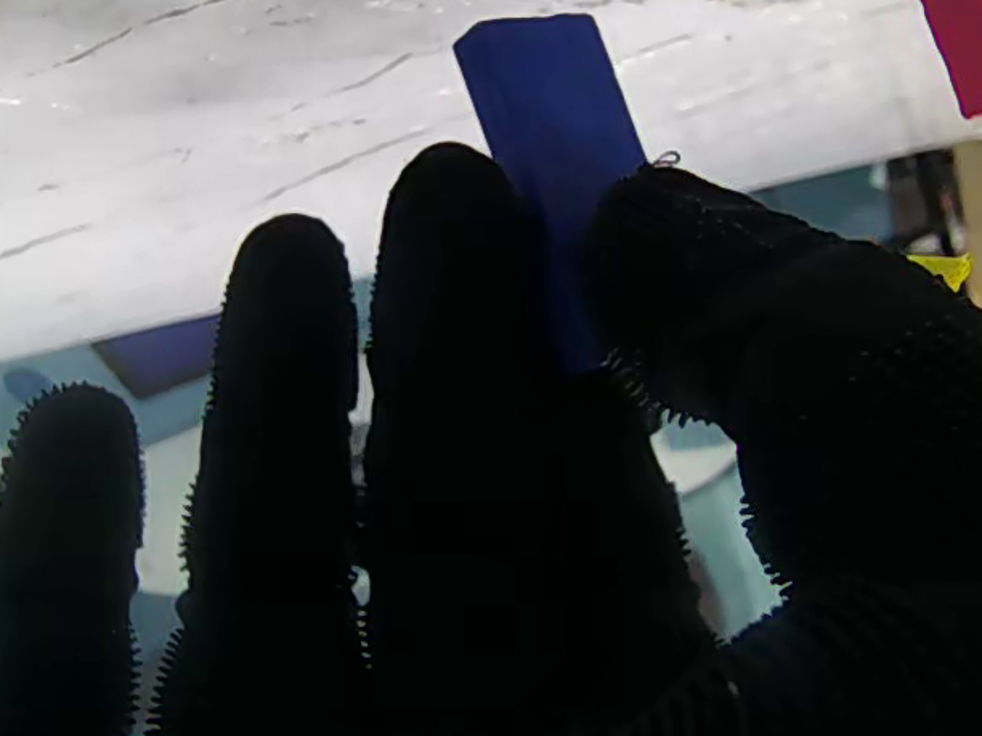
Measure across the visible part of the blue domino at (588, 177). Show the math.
Actual size ≈ 1.6 cm
Endpoints: (524, 200), (646, 158)
Size in pixels = √((646 - 524)² + (200 - 158)²) = 129 px
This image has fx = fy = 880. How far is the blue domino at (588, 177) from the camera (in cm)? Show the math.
Distance = focal length × actual size / size in pixels = 880 × 1.6 / 129 = 10.9 cm
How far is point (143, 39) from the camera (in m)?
0.110
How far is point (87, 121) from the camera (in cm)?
13.1
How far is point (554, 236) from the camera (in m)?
0.100
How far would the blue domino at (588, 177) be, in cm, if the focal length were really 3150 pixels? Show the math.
Distance = focal length × actual size / size in pixels = 3150 × 1.6 / 129 = 39.1 cm
